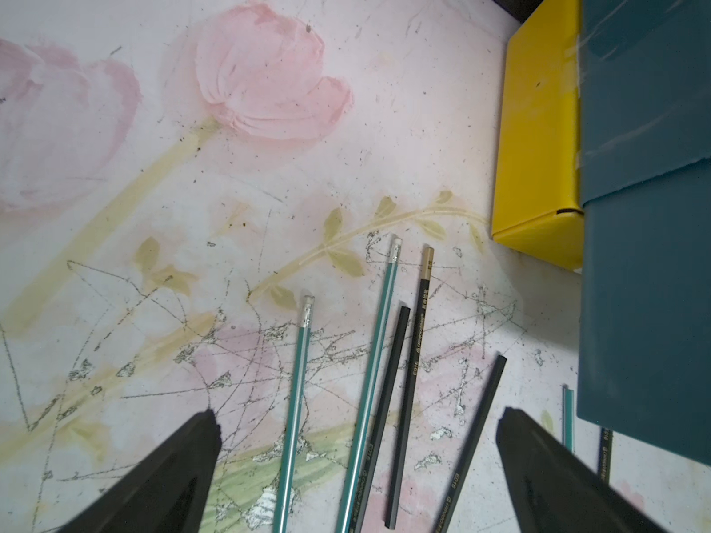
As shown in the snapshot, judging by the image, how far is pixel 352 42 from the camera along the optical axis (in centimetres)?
24.8

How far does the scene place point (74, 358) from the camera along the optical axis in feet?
0.522

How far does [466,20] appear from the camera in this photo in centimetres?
29.9

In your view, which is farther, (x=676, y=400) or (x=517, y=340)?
(x=517, y=340)

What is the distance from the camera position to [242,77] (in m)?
0.213

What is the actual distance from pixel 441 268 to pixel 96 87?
0.257 meters

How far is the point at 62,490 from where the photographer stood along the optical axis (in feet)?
0.492

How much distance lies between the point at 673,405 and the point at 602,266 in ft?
0.226

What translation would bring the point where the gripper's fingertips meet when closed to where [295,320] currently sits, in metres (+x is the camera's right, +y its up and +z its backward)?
(-0.041, 0.015, -0.102)

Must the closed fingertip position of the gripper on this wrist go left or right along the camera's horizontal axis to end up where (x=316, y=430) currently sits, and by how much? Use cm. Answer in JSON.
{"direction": "left", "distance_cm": 2.6}

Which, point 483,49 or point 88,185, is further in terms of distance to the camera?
point 483,49

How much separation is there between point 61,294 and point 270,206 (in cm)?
12.0

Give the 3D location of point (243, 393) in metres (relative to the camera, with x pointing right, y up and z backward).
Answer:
(-0.067, -0.071, -0.181)

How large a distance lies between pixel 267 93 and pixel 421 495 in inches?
11.25

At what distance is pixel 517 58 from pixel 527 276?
0.641 ft

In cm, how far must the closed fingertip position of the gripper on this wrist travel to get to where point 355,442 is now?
11.5

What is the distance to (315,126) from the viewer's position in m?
0.225

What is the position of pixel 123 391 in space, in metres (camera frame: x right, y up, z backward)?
(-0.125, -0.063, -0.164)

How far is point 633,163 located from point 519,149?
94 mm

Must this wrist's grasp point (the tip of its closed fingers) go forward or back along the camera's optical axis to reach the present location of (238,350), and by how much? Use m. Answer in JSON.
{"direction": "forward", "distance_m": 0.088}

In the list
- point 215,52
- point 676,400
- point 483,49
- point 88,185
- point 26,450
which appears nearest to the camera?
point 676,400

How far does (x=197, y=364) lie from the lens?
17.6cm

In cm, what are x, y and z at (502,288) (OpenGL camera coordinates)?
(12.7, -1.8, -25.8)

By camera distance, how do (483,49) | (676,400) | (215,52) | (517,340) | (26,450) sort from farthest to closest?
(483,49)
(517,340)
(215,52)
(26,450)
(676,400)

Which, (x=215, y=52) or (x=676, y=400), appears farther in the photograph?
(x=215, y=52)

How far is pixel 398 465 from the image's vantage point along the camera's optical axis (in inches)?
7.86

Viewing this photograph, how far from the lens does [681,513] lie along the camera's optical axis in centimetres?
28.2
